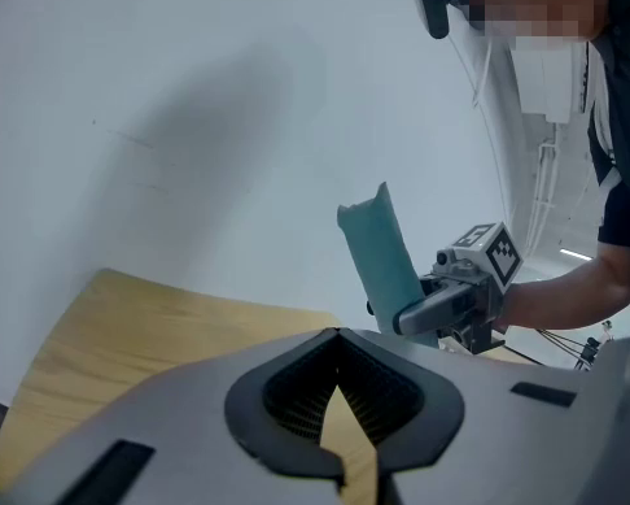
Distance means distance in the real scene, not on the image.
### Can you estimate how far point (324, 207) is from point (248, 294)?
about 11.5 inches

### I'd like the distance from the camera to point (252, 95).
about 12.7 inches

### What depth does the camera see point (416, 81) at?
about 20.2 inches

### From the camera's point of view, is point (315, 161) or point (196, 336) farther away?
point (315, 161)

